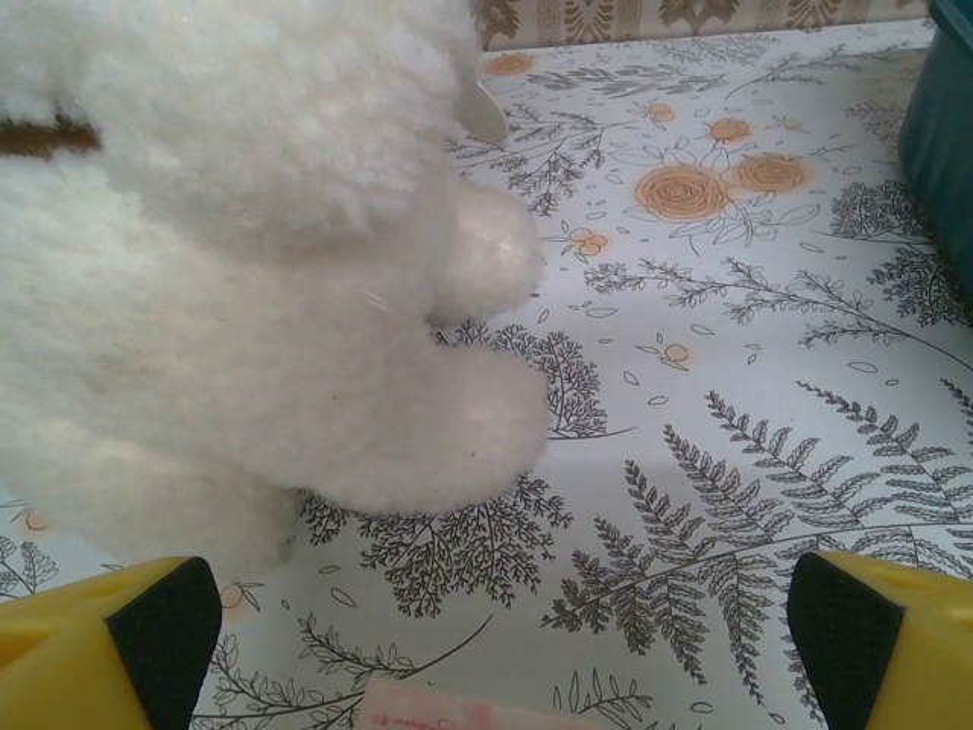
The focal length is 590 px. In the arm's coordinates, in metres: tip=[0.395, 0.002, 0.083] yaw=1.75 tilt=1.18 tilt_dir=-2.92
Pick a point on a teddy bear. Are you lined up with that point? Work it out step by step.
Teddy bear: at (228, 244)
Going straight down, the gripper lands at: (530, 689)
Offset right in the image ≈ -0.037 m
Offset up in the image ≈ 0.037 m
Image right, in the arm's axes = (cos(yaw), sin(yaw)) = (cos(1.75), sin(1.75)) = (-0.178, 0.984)
Image up, in the arm's axes = (-sin(yaw), cos(yaw)) = (-0.984, -0.178)
Move = offset right × image right + offset up × image up = -0.037 × (-0.178, 0.984) + 0.037 × (-0.984, -0.178) = (-0.030, -0.043) m
New position = tip + move = (0.395, 0.002) + (-0.030, -0.043) = (0.365, -0.041) m
Length of the move = √((-0.030)² + (-0.043)²) = 0.052 m
Lined up (within 0.02 m)? 0.052 ≥ 0.02, so no
